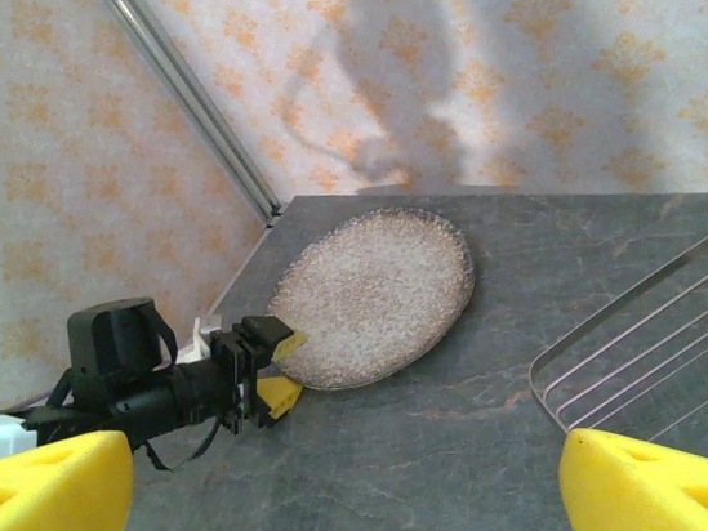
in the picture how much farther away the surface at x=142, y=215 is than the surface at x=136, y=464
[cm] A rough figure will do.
12 centimetres.

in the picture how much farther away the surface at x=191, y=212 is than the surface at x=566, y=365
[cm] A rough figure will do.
32 centimetres.

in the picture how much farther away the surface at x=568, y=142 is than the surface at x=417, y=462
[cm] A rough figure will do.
9 centimetres.

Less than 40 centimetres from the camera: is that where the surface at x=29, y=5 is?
No.

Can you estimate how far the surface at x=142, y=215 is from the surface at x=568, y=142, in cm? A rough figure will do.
56 centimetres.

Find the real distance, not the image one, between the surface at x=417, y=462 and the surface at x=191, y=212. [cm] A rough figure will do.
52 centimetres.

